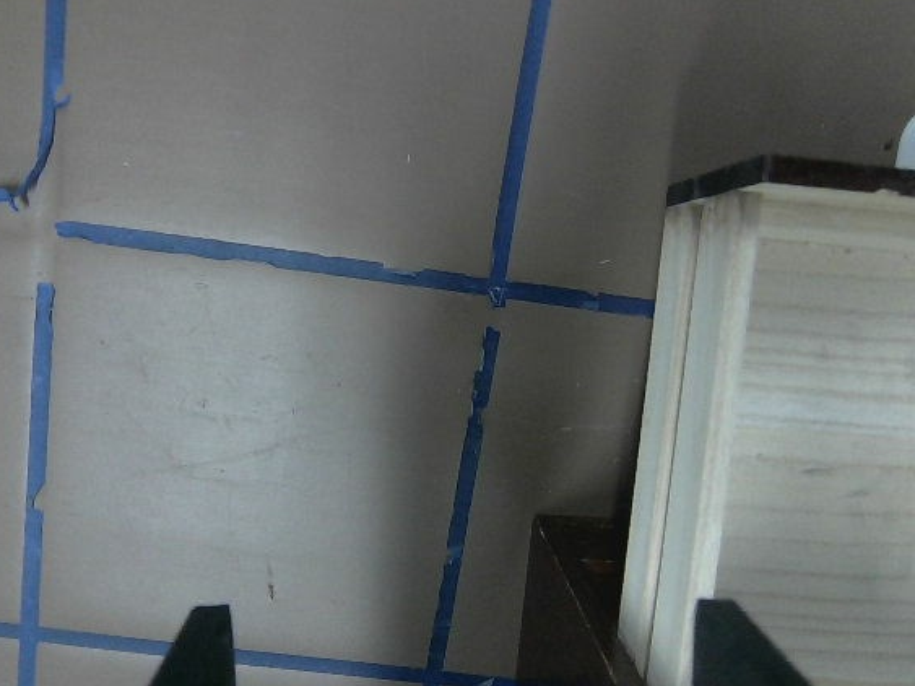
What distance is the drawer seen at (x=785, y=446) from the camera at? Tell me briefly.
Roughly 308 mm.

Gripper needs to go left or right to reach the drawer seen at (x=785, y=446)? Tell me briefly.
Right!

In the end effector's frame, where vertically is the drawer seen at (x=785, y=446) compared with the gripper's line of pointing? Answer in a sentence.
Shift 3 mm up to line up.

